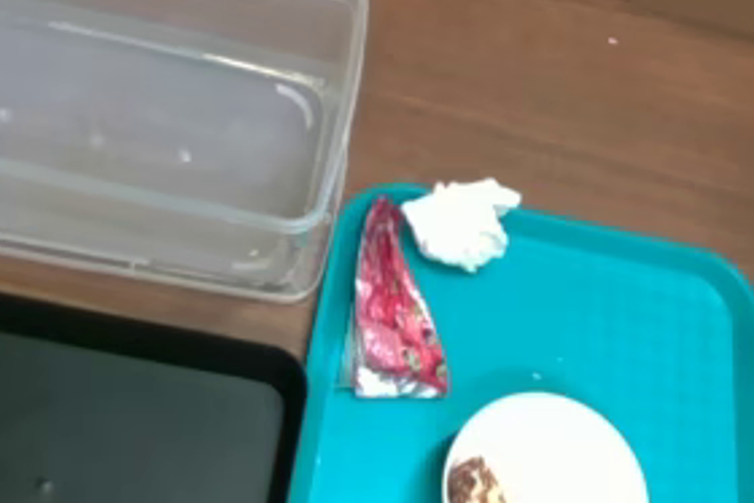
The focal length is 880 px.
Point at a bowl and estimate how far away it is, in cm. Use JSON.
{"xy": [545, 498], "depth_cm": 51.7}
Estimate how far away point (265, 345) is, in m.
0.517
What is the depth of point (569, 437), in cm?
52.2
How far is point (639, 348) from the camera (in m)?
0.591
